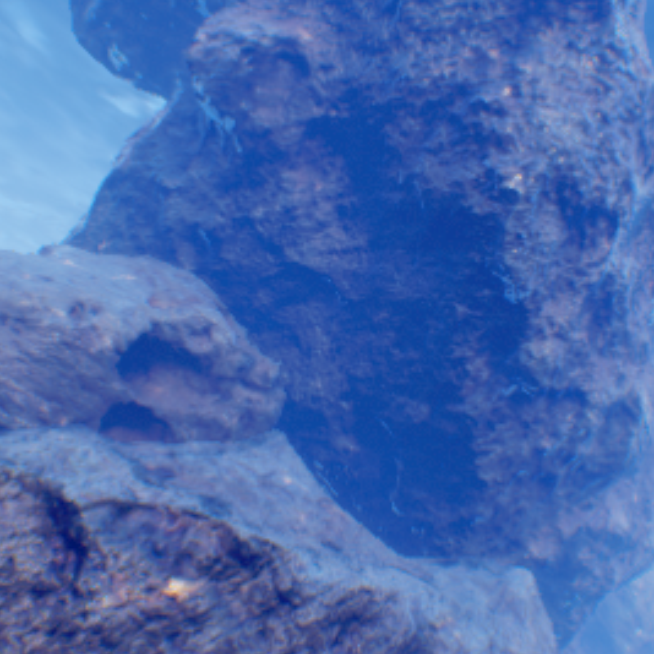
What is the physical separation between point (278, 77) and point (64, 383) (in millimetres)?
3747

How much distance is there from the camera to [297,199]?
28.2 ft

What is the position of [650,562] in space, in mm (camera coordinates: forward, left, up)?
(12314, -5099, -3655)

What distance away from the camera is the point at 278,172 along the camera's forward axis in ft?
28.0

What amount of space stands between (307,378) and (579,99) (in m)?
4.24

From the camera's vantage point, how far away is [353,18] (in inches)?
325

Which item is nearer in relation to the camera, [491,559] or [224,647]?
[224,647]

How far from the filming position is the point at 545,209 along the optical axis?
727 centimetres

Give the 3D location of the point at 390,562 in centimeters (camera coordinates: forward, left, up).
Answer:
(741, -61, -217)

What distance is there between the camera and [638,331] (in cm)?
911

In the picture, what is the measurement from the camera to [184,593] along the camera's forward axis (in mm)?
5248

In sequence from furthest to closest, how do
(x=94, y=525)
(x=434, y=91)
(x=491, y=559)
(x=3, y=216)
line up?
(x=3, y=216) → (x=491, y=559) → (x=434, y=91) → (x=94, y=525)

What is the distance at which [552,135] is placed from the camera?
286 inches

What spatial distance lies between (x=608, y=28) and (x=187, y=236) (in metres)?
5.07

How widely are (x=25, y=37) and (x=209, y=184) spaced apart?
1537cm

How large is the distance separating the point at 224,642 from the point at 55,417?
290cm

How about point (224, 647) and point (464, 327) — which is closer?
point (224, 647)

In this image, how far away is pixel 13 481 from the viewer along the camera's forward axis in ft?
16.7

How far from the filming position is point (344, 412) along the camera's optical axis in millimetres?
9056

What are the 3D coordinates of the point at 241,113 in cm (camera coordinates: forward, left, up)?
(836, 91, 231)

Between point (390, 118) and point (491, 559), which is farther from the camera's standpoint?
point (491, 559)

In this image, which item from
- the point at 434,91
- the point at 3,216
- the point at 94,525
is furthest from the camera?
the point at 3,216

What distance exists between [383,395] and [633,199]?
346cm
